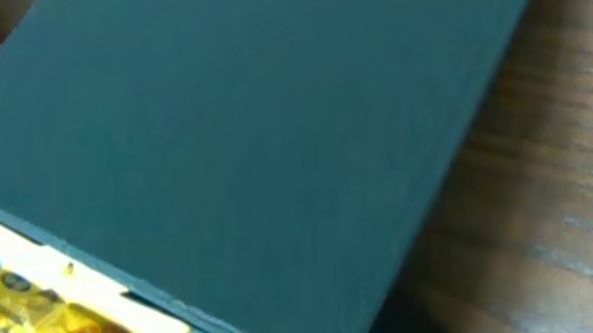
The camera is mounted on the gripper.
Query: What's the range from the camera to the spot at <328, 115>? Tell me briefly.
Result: 19.2 centimeters or so.
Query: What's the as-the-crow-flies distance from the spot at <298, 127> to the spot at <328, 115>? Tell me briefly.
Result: About 1.0 centimeters.
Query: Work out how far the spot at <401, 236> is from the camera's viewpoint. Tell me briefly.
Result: Around 16.2 centimeters.
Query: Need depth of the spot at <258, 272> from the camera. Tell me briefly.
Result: 17.5 centimeters from the camera.
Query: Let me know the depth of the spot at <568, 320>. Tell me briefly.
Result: The camera is 19.5 centimeters from the spot at <568, 320>.
